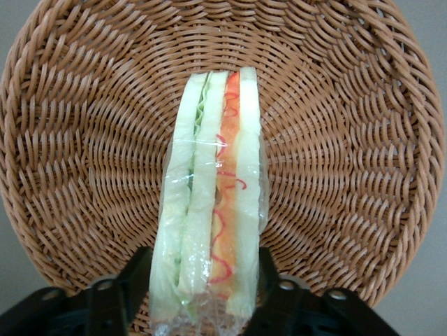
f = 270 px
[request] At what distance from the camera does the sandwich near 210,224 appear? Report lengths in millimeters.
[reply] Its depth is about 127mm.
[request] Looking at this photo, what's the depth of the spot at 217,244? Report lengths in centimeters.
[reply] About 12.3cm from the camera.
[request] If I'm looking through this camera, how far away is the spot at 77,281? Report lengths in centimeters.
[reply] I'd say 21.0cm.
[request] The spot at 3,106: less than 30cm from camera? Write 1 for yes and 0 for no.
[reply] 1
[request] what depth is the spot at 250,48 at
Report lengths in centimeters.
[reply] It's about 19.7cm away.
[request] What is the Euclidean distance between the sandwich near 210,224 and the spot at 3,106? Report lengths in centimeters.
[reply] Roughly 16.1cm in a straight line.
